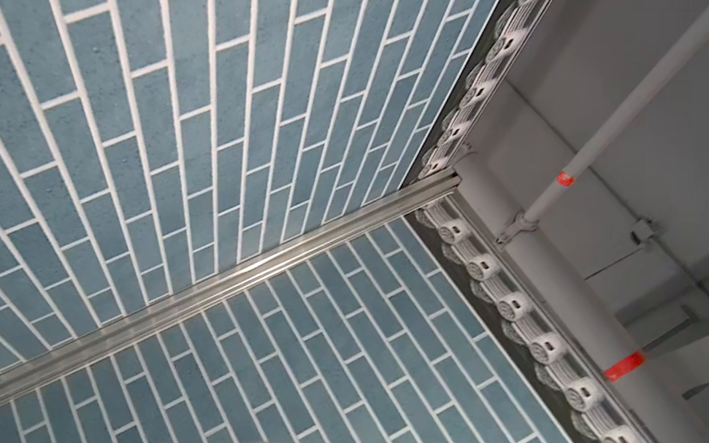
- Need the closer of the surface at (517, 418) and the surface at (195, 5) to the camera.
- The surface at (195, 5)
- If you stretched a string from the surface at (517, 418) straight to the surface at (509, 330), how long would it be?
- Roughly 5.3in
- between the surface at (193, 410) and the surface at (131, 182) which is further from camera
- The surface at (193, 410)
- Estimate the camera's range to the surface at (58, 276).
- Roughly 21.4in
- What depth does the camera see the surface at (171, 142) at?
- Roughly 19.9in
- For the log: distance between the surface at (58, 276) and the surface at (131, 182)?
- Roughly 6.4in
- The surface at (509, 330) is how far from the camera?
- Roughly 34.6in
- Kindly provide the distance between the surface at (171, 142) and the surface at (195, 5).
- Roughly 5.6in
